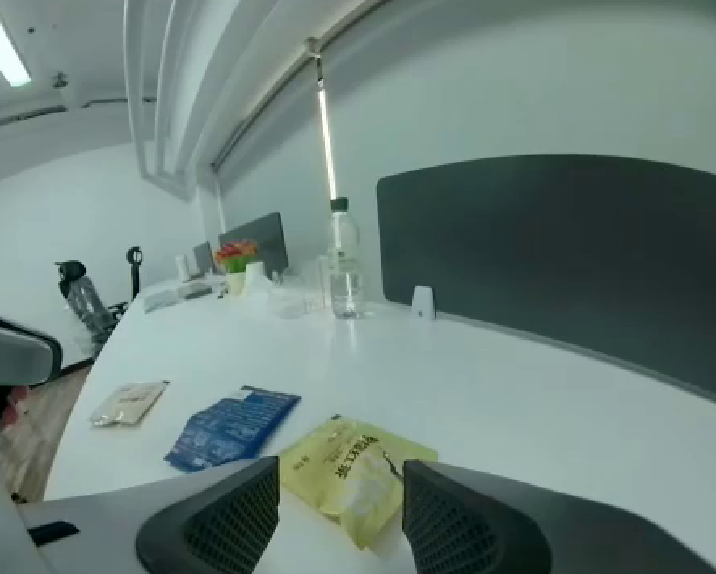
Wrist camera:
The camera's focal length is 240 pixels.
Point [299, 456] and point [327, 351]: which of them is farther from the lens?

It's point [327, 351].

What is the depth value of point [424, 553]?

Approximately 0.057 m.

Depth-wise, point [117, 362] or point [482, 426]: which comes first?

It looks like point [482, 426] is nearer.

Work out how far point [117, 362] is from point [482, 426].

Roughly 0.597 m in a straight line.

